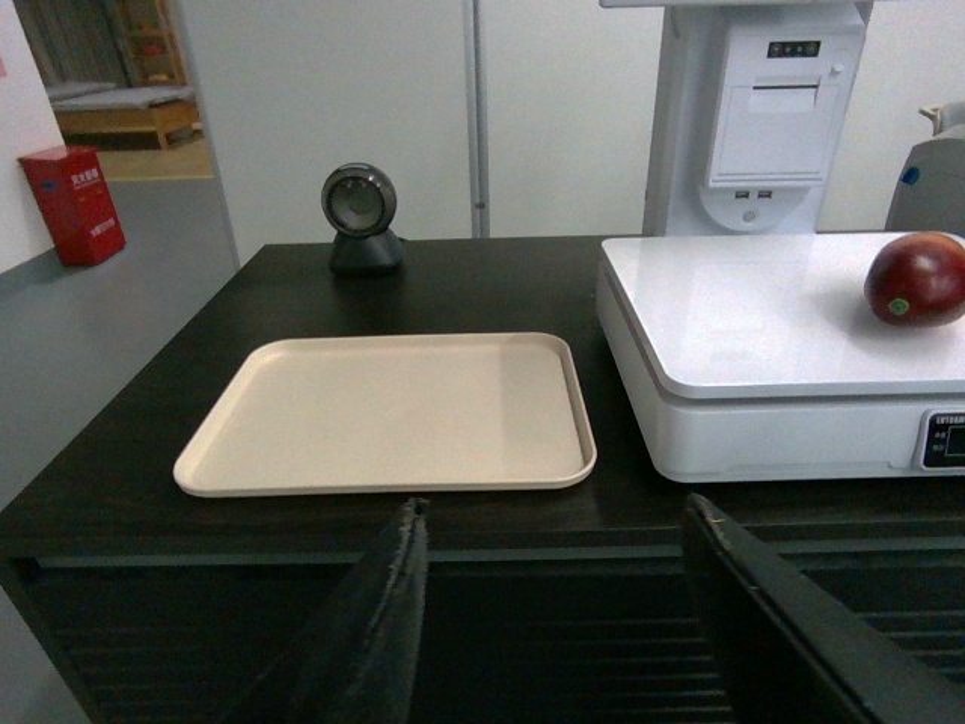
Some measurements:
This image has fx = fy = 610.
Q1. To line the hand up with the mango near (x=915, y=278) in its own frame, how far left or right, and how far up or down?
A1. 26.4 cm right; 7.4 cm down

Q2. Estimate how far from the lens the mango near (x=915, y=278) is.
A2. 39.0 cm

